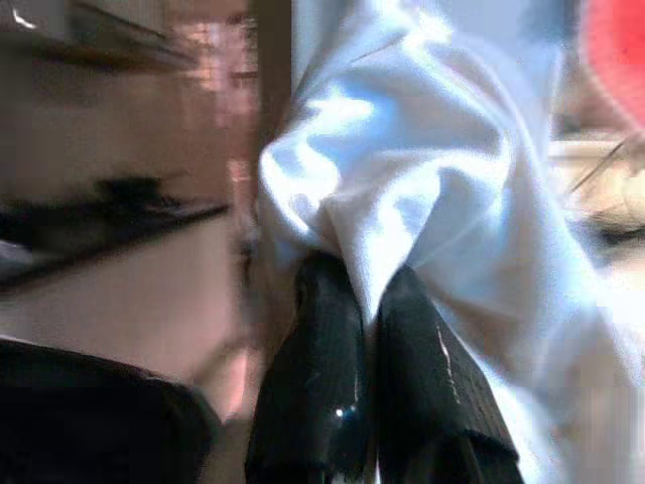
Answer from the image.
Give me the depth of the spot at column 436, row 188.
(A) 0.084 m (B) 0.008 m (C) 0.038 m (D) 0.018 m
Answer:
A
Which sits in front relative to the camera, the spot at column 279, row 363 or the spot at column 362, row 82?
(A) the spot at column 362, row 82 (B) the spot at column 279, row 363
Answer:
B
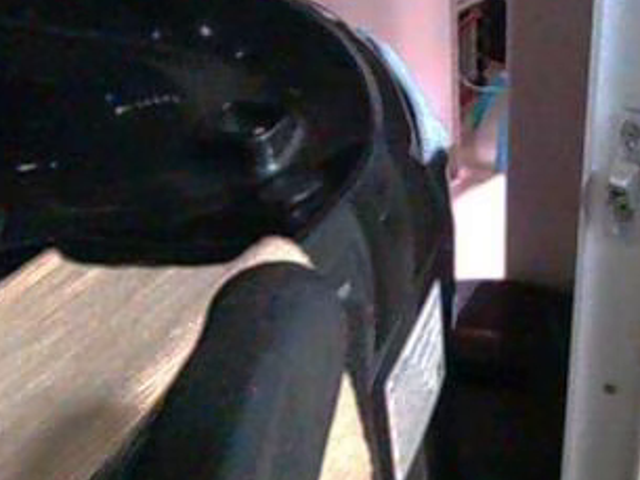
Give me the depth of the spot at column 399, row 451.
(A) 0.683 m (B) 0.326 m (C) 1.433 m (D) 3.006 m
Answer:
B
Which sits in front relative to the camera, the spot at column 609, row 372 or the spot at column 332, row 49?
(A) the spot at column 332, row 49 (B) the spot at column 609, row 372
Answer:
A
